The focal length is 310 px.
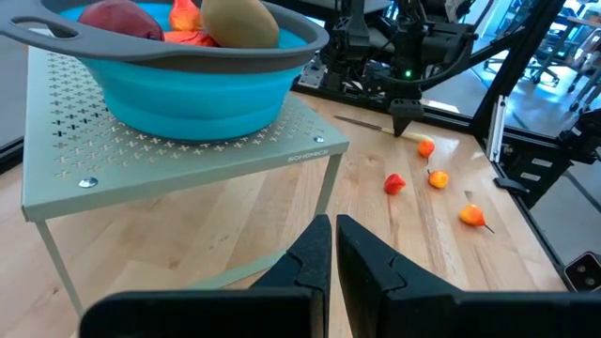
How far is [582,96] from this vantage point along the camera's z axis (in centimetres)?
365.1

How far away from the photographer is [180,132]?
0.211 metres

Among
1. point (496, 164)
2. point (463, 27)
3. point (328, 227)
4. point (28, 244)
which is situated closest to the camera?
point (328, 227)

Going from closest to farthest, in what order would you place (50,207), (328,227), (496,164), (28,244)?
(328,227) → (50,207) → (28,244) → (496,164)

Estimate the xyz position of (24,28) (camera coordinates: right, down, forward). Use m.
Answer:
(-0.125, -0.065, 0.136)

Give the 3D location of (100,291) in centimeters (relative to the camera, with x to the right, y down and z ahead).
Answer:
(-19.1, 11.3, 28.5)

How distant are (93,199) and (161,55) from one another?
0.312 ft

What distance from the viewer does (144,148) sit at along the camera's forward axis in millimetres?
216

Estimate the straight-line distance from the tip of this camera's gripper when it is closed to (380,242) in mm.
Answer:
30

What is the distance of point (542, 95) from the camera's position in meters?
3.855

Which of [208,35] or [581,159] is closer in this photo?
[208,35]

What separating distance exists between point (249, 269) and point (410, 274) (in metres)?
0.292

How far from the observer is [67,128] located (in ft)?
0.710

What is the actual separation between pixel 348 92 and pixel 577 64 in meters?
4.774

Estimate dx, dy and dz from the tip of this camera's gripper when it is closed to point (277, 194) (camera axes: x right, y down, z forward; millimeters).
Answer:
(-46, 13, 330)

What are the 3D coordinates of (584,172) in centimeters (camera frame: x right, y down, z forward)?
(255.6, -0.1, 272.9)

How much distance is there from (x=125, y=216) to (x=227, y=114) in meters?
0.241

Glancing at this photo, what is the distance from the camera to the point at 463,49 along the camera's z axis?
1.619 feet

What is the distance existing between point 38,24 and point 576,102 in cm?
490.9

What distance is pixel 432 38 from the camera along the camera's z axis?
19.76 inches

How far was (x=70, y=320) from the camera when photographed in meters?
0.260

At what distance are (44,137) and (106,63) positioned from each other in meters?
0.085

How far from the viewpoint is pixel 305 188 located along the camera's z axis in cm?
46.3

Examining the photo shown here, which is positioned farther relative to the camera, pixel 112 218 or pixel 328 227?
pixel 112 218

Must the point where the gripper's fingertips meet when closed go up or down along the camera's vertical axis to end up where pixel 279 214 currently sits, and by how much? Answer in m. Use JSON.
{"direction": "down", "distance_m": 0.037}

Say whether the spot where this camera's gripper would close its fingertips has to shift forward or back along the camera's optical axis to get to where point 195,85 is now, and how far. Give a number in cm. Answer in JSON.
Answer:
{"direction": "forward", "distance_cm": 6.6}
